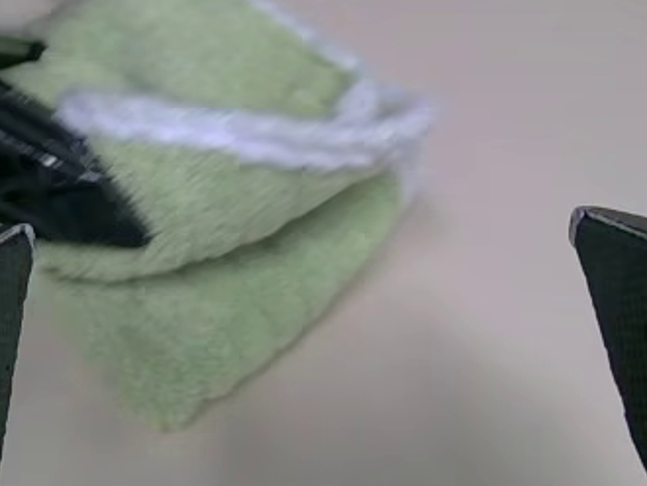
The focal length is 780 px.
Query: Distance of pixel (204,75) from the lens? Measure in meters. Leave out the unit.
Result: 0.225
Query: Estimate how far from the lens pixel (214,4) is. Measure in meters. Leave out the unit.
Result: 0.239
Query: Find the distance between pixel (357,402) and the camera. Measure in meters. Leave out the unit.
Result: 0.210
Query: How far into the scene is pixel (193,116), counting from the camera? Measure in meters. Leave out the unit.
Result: 0.181
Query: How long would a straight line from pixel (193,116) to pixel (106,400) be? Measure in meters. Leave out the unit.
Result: 0.076
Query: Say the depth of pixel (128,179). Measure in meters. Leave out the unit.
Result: 0.173
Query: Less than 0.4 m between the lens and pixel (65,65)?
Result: Yes.
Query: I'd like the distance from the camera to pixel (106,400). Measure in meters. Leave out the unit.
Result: 0.195
